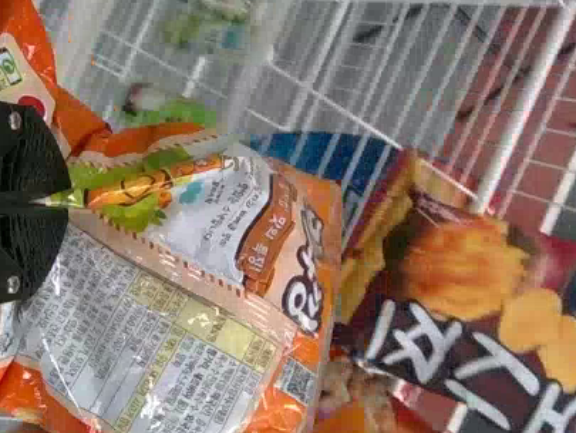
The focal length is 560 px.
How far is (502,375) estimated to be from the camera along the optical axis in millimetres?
339

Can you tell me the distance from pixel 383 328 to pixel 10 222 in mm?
264

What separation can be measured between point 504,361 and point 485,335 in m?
0.018

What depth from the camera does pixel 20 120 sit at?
13.3 cm

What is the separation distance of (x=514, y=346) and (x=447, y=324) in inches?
1.53

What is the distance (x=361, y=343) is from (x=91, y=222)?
0.232 meters

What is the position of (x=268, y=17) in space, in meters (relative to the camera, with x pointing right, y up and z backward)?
(-0.011, 0.108, -0.301)

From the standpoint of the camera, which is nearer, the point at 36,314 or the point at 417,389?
the point at 36,314

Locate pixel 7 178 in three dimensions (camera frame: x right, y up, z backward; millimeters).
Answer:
(-68, 9, -132)

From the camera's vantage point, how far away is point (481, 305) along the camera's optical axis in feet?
1.110

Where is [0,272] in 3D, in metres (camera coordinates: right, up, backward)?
(-0.068, -0.013, -0.130)

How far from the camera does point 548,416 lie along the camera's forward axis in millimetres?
336

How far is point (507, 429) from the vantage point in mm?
344

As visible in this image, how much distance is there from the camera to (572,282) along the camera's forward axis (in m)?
0.335

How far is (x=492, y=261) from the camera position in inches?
13.39

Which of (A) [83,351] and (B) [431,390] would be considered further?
(B) [431,390]

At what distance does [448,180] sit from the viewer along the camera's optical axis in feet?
1.392

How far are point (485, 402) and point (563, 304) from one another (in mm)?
74

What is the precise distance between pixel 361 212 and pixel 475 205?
110mm

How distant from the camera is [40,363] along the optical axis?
16.8cm
